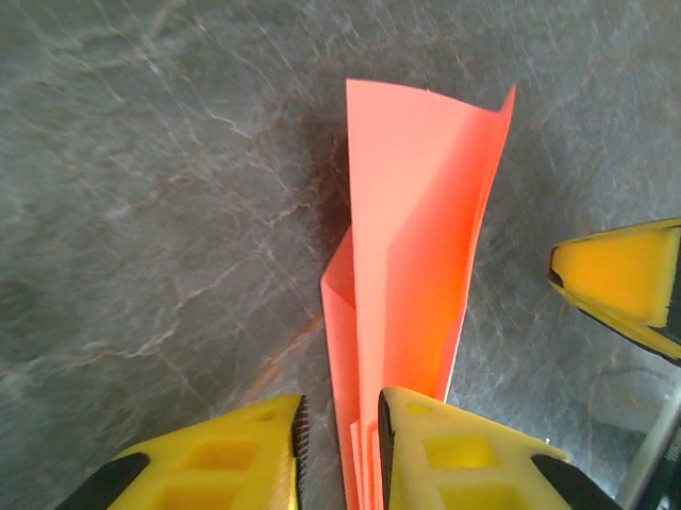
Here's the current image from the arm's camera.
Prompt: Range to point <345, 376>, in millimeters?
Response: 131

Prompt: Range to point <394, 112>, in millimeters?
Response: 140

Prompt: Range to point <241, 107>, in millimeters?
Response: 115

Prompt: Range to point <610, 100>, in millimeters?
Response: 289

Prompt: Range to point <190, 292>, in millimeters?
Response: 104

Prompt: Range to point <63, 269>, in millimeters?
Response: 88

